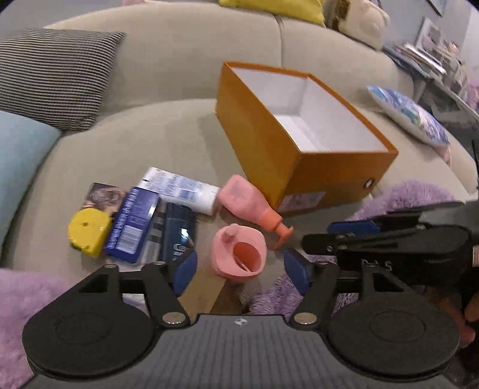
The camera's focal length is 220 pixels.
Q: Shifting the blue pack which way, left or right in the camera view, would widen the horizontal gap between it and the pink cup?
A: left
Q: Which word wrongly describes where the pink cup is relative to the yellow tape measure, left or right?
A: left
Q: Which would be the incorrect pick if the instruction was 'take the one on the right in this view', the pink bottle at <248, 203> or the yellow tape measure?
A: the yellow tape measure
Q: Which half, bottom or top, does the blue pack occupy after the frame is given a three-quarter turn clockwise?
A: bottom
